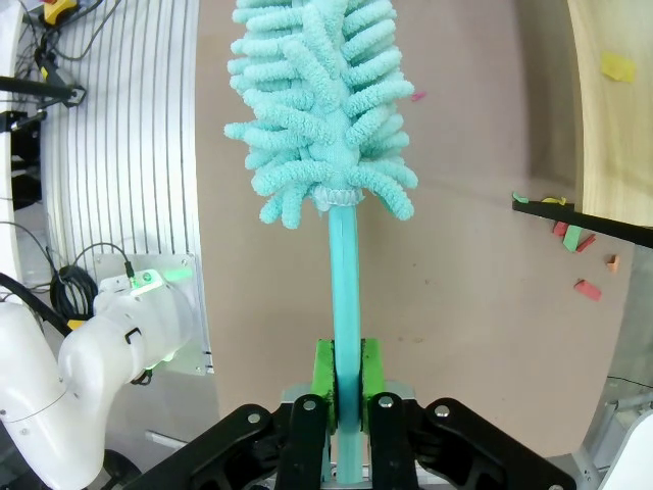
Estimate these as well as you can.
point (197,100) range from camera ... 16.8 in.
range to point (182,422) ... 64.2 in.
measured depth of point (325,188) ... 4.4 in.
